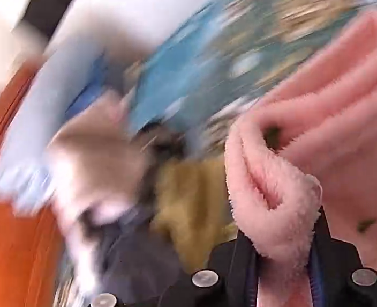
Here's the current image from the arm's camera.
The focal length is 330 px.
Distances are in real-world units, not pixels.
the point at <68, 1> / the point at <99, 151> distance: 153.9 centimeters
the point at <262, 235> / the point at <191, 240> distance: 43.6 centimeters
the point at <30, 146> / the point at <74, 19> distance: 103.0 centimeters
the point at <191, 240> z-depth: 51.3 centimeters
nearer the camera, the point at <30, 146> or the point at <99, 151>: the point at <99, 151>
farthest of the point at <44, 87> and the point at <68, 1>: the point at <68, 1>
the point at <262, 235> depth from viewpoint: 9.2 centimeters
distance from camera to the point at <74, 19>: 179.4 centimeters
